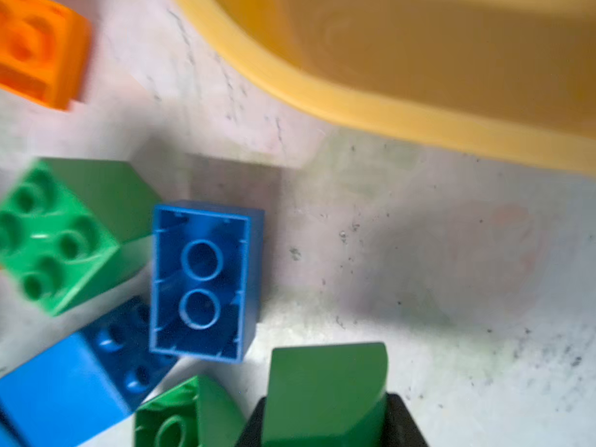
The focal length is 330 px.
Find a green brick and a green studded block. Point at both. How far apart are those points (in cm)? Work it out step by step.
Green brick: pixel (323, 379), depth ≈ 8.1 cm
Green studded block: pixel (53, 231), depth ≈ 9.4 cm
Difference across the image ≈ 8.4 cm
Depth difference = 9.4 - 8.1 = 1.3 cm
Total distance = √(difference across the image² + depth difference²) = √(8.4² + 1.3²) = 8.5 cm
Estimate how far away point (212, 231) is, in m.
0.11
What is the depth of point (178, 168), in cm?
12.7
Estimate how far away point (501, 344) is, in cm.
13.0
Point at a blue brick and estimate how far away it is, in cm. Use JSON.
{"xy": [204, 282], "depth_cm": 11.6}
